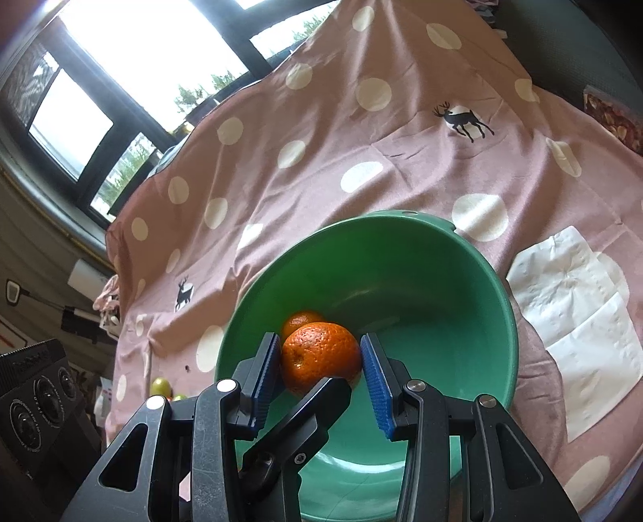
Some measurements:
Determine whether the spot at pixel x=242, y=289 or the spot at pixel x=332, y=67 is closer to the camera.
the spot at pixel x=242, y=289
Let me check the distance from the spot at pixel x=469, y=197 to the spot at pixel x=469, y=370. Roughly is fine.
7 in
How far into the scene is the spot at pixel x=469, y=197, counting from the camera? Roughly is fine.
9 in
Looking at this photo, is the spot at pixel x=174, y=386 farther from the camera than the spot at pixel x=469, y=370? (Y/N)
Y
